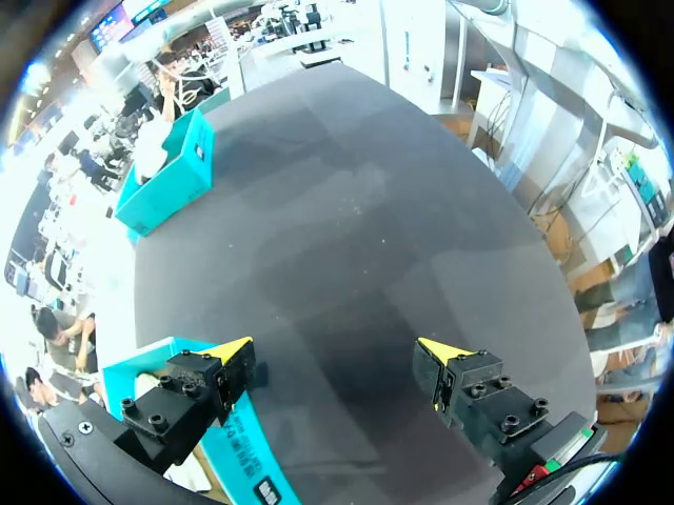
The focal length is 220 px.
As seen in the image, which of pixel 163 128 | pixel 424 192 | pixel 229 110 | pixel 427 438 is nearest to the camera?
pixel 427 438

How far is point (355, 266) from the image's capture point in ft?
1.193

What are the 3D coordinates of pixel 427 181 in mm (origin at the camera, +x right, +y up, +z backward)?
(188, 156, -410)

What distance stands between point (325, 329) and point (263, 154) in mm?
469

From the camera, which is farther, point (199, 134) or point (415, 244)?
point (199, 134)

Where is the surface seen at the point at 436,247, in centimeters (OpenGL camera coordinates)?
(17.3, 1.7, -35.3)

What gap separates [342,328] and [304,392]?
11.9cm

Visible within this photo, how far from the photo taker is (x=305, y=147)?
508mm

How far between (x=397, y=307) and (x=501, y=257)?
0.726 ft

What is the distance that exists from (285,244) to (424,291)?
0.255 meters

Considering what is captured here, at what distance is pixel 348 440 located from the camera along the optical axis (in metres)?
0.253

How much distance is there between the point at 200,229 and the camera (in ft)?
1.512

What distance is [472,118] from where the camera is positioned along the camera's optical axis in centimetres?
149.0

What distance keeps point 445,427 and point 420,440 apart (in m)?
0.043

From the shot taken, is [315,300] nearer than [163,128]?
Yes

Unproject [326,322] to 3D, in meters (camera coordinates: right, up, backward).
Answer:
(-0.013, -0.100, -0.335)

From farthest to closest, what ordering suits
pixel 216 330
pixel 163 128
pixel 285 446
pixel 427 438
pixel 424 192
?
pixel 163 128 > pixel 424 192 > pixel 216 330 > pixel 285 446 > pixel 427 438

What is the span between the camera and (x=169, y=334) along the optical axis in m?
0.368

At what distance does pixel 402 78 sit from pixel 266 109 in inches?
88.92

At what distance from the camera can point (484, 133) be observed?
94.7 centimetres

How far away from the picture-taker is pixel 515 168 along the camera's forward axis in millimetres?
529

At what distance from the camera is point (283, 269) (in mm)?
383

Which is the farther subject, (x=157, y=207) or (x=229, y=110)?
(x=229, y=110)
